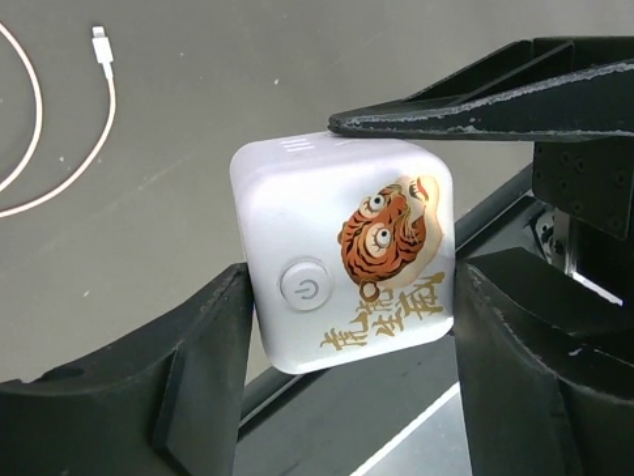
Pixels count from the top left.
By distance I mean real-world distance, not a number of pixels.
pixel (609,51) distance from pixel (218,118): 266 mm
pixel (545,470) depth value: 70 mm
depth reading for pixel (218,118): 354 mm
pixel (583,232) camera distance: 183 mm
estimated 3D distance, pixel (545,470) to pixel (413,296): 71 mm
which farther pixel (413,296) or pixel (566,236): pixel (566,236)
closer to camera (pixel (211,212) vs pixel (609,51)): pixel (609,51)
